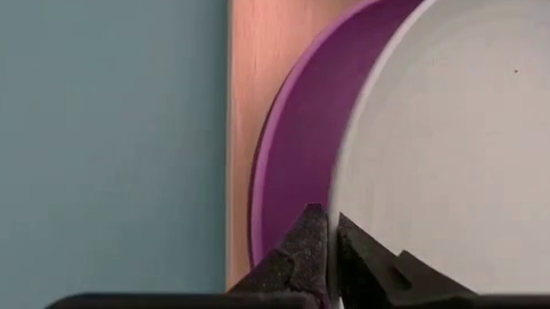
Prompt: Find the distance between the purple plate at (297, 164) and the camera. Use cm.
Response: 13.8

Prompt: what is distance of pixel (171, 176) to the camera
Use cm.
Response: 18.5

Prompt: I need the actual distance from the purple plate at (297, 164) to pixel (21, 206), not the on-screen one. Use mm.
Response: 124

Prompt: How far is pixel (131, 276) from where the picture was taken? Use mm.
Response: 174

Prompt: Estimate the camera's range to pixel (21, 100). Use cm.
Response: 16.9

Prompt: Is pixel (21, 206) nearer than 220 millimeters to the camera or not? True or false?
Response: true

